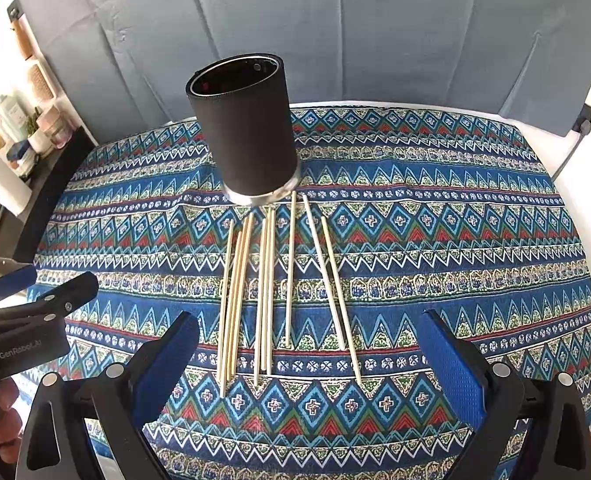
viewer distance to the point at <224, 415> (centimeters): 23
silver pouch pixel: silver pouch not visible
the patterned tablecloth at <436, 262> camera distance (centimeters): 28
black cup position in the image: <245, 127>
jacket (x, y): not in view
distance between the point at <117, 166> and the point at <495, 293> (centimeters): 67
